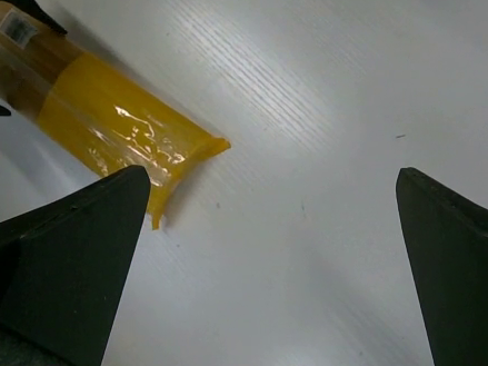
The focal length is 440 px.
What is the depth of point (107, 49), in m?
0.405
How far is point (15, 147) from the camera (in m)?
0.404
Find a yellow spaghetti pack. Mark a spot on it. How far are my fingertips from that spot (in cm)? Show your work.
Where the fingertips would meet: pixel (270, 176), depth ~ 14.9 cm
Yellow spaghetti pack: pixel (83, 104), depth ~ 36.8 cm
Ahead = object depth - fingertip depth = 36.8 - 14.9 = 21.9 cm
Right of the fingertips ~ -16.7 cm
Down from the fingertips ~ -3.3 cm
Distance = sqrt(ahead**2 + right**2 + down**2) = sqrt(21.9**2 + (-16.7)**2 + (-3.3)**2) = 27.7 cm
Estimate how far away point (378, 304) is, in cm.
33.5
